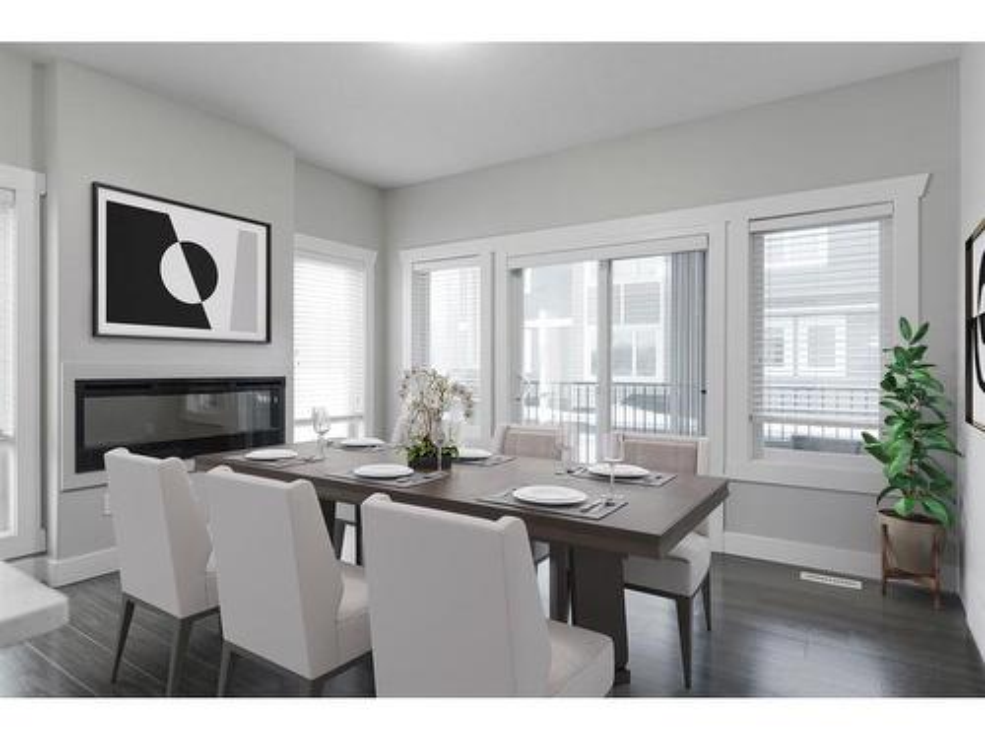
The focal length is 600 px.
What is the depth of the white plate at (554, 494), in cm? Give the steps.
Opposite edges: (512, 495), (588, 496)
Real size: about 24.1 cm
Size in pixels = sqrt((588 - 512)^2 + (496 - 495)^2) = 76 px
Depth = focal length * real size / size in pixels = 600 * 24.1 / 76 = 190.3 cm
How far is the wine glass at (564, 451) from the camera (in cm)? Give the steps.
Opposite edges: (563, 422), (565, 472)
Real size: about 22.7 cm
Size in pixels = sqrt((565 - 563)^2 + (472 - 422)^2) = 50 px
Depth = focal length * real size / size in pixels = 600 * 22.7 / 50 = 272.4 cm
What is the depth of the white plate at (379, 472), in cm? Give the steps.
Opposite edges: (353, 472), (413, 470)
Real size: about 23.1 cm
Size in pixels = sqrt((413 - 353)^2 + (472 - 470)^2) = 60 px
Depth = focal length * real size / size in pixels = 600 * 23.1 / 60 = 231.0 cm
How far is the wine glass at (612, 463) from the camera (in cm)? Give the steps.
Opposite edges: (615, 431), (608, 501)
Real size: about 23.8 cm
Size in pixels = sqrt((615 - 608)^2 + (501 - 431)^2) = 70 px
Depth = focal length * real size / size in pixels = 600 * 23.8 / 70 = 204.0 cm
